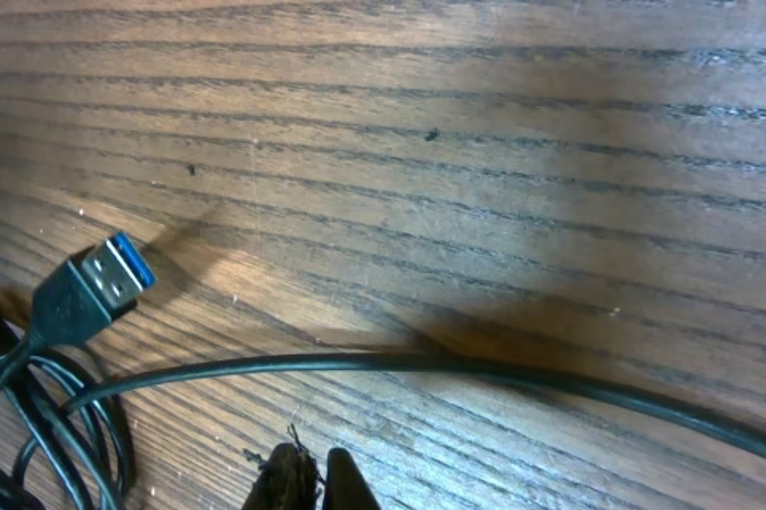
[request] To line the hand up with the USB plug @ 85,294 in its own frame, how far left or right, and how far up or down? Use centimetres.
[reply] Left by 4.9 centimetres, up by 2.5 centimetres.
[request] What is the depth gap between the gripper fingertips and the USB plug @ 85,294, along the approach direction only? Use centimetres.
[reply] 2.2 centimetres.
